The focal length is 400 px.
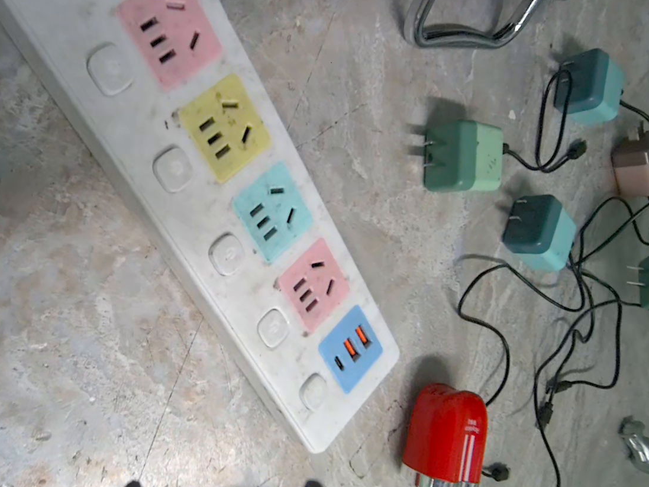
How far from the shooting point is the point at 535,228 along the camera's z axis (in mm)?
349

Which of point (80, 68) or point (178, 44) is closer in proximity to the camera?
point (80, 68)

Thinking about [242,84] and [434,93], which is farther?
[434,93]

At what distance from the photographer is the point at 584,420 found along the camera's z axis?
0.452 meters

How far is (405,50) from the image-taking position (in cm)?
29.0

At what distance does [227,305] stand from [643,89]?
0.498m

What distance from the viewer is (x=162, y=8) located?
0.514 ft

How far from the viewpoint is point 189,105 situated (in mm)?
164

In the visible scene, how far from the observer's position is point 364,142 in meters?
0.269

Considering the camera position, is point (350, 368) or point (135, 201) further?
point (350, 368)

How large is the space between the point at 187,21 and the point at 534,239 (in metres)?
0.288

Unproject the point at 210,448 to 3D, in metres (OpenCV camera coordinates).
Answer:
(-0.062, 0.104, 0.201)

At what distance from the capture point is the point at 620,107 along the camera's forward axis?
1.545 ft

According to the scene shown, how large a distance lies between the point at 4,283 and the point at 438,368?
0.944 ft

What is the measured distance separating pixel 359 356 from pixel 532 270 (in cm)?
22.1

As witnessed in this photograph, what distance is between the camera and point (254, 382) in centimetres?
20.3

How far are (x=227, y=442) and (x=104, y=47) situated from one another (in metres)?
0.190

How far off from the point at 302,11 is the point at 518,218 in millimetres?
226

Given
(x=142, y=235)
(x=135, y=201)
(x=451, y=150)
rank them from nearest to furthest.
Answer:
1. (x=135, y=201)
2. (x=142, y=235)
3. (x=451, y=150)

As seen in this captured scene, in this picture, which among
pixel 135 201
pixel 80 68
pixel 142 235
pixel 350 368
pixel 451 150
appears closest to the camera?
pixel 80 68

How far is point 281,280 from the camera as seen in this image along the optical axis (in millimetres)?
196

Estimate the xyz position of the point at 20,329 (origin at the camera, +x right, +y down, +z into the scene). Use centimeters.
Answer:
(-13.0, 3.5, 14.3)

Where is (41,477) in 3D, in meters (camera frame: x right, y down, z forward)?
(-0.126, 0.099, 0.147)
